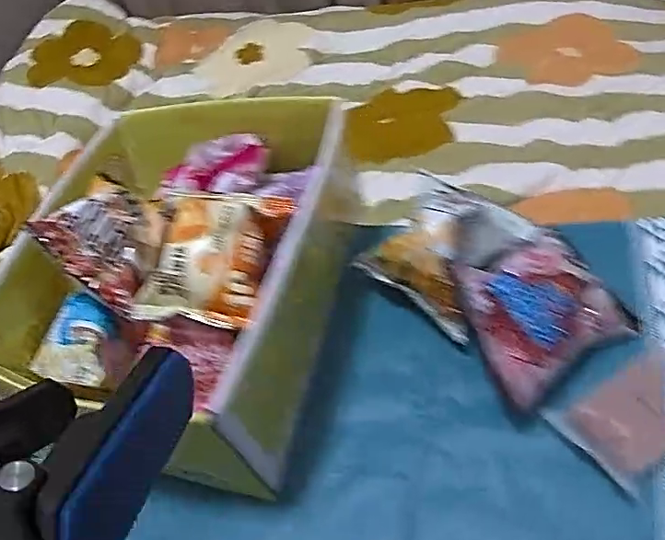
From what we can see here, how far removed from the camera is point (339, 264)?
1.561 feet

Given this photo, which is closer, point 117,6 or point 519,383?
point 519,383

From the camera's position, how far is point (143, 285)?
0.396 meters

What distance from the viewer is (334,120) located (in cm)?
44.4

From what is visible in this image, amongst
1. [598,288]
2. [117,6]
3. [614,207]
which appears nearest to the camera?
[598,288]

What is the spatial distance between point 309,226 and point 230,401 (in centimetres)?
13.7

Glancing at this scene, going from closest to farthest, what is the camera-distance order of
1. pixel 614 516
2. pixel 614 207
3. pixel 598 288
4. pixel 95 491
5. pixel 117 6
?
pixel 95 491, pixel 614 516, pixel 598 288, pixel 614 207, pixel 117 6

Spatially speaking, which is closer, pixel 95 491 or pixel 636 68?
pixel 95 491

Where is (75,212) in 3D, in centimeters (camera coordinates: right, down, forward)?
(-19.6, -3.8, 39.8)

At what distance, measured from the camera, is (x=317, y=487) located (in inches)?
14.96

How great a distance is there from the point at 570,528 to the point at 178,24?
1.486 metres

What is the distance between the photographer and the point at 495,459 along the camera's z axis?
35.8 centimetres

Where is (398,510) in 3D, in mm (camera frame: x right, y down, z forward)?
(39, 163, 356)

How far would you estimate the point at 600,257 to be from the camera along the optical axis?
43.9cm

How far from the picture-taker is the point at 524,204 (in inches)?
29.66

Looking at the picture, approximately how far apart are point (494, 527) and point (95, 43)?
1.390 m

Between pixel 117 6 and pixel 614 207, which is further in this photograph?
pixel 117 6

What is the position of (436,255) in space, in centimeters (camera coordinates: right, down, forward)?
(7.4, -1.0, 40.1)

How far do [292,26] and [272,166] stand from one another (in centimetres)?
84.6

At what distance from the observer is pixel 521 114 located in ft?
2.884

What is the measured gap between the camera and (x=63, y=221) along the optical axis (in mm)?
392

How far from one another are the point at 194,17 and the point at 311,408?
52.21 inches

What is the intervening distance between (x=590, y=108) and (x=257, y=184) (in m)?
0.669
